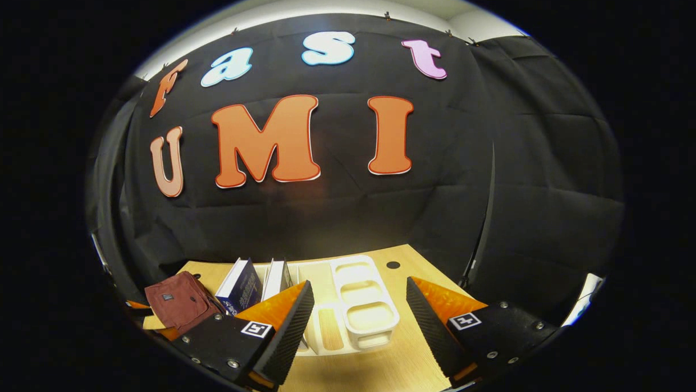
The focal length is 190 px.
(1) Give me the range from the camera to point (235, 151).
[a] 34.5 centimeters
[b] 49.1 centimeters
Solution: [b]
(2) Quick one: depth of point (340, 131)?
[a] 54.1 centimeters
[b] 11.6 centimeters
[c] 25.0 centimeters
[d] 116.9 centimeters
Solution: [a]
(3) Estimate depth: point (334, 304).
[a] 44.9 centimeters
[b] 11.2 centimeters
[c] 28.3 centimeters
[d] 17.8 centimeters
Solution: [a]
